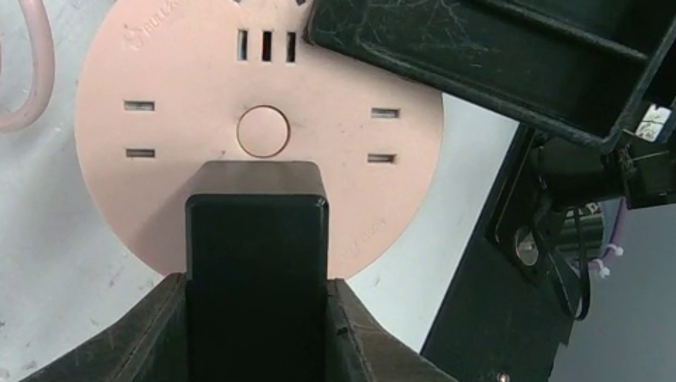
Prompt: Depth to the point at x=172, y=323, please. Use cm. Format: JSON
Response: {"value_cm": 11.0}

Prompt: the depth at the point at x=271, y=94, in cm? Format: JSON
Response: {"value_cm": 16.1}

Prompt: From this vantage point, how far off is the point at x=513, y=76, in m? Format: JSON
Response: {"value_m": 0.162}

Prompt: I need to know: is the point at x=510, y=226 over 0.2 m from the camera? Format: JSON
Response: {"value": true}

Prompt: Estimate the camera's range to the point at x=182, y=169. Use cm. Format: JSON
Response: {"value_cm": 16.2}

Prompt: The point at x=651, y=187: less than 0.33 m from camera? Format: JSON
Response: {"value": false}

